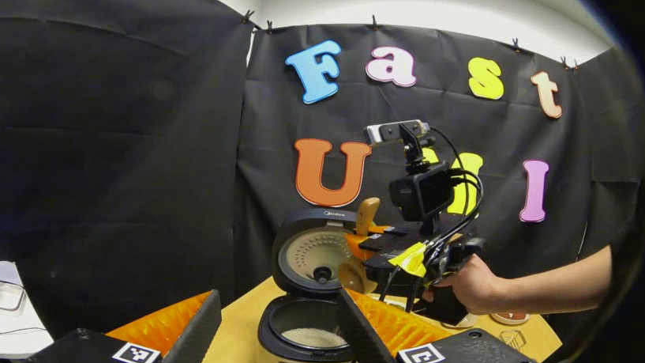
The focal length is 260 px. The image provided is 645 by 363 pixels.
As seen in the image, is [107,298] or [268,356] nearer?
[268,356]

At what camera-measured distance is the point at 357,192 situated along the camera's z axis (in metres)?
0.97

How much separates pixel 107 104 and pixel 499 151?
1451 mm

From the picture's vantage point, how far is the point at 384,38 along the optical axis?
3.135ft

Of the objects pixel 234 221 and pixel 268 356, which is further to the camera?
pixel 234 221

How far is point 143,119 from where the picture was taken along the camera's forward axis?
2.124 ft

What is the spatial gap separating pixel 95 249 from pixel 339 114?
1.08 m

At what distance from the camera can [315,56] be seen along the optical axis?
3.317ft

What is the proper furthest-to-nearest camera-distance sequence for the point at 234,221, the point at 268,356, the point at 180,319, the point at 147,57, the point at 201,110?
the point at 234,221
the point at 201,110
the point at 147,57
the point at 268,356
the point at 180,319

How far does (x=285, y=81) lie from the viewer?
1.05 meters

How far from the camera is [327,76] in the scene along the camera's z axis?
1.01 meters

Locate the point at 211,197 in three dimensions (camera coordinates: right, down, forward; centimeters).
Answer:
(-43.9, 7.1, 93.3)

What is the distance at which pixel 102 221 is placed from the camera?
55.6 centimetres

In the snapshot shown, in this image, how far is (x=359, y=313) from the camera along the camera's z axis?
0.12 metres

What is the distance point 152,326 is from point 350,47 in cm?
120.5

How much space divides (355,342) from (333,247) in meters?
0.37

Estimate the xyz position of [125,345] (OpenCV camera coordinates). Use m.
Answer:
(-0.070, 0.071, 0.051)

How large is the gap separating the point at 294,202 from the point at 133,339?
3.121ft

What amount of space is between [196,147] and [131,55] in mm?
473

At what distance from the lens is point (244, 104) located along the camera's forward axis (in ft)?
3.37

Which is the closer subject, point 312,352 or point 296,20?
point 312,352

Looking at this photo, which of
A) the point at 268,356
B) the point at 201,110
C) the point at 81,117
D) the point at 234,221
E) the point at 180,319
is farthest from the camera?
the point at 234,221

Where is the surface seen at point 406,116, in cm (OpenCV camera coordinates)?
(34.8, -29.5, 95.3)
